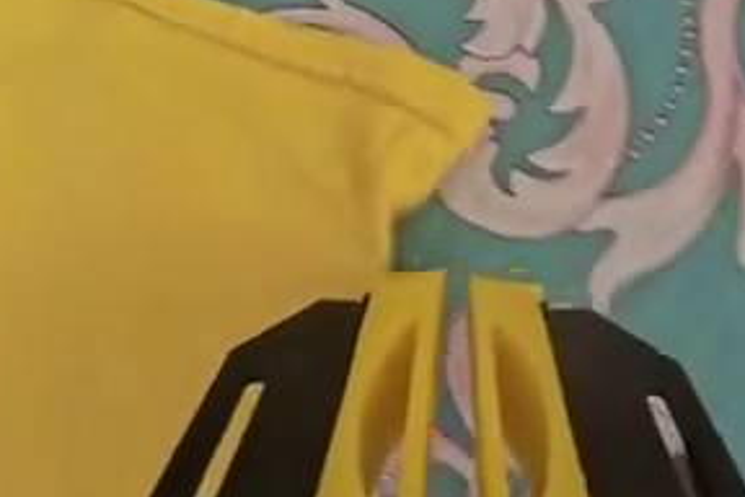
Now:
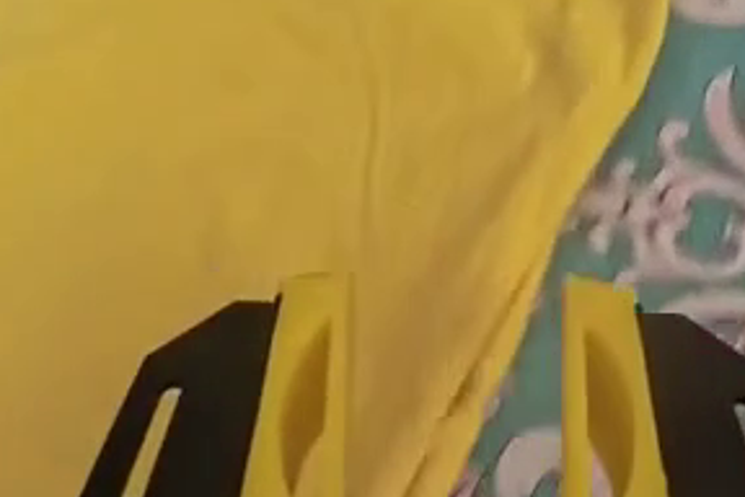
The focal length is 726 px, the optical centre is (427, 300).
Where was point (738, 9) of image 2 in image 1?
[524, 212]
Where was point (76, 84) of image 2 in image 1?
out of view
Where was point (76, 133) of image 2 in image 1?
out of view
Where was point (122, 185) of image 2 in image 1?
out of view
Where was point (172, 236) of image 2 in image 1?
out of view
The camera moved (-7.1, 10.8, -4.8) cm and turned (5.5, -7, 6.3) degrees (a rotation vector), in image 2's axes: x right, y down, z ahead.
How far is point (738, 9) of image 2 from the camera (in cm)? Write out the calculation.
Same point in image 1: (524, 212)
Lens distortion: too large to triangulate
Depth ≈ 26.7 cm
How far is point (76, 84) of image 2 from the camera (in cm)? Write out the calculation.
Same point in image 1: out of view, so can't triangulate
Depth ≈ 38.4 cm
